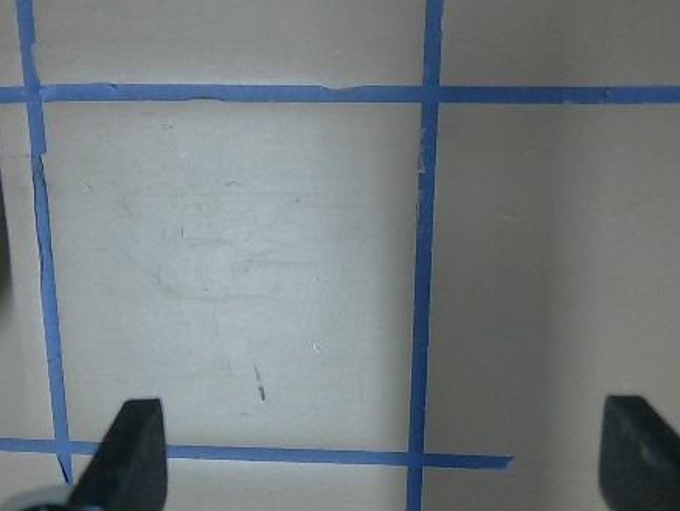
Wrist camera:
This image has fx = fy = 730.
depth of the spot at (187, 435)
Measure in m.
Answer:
The camera is 0.493m from the spot at (187, 435).
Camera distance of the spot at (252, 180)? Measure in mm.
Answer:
445mm.
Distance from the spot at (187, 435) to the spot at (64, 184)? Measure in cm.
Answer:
The distance is about 18.5cm.
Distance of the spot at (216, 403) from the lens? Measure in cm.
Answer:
48.6cm or so.
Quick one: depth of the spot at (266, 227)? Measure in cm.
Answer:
Looks like 45.2cm.
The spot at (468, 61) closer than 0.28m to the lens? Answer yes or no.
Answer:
No.
